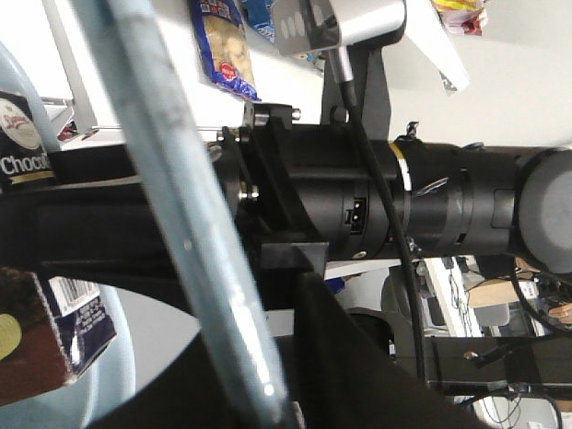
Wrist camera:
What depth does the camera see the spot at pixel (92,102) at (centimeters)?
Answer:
46.9 cm
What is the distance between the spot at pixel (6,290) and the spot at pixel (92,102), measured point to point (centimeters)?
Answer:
33.3 cm
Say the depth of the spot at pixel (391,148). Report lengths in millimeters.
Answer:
206 mm
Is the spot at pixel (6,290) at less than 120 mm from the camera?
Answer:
no
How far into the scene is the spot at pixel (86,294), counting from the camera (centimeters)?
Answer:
21.3 cm
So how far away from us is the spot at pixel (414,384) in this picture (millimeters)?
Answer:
70 mm
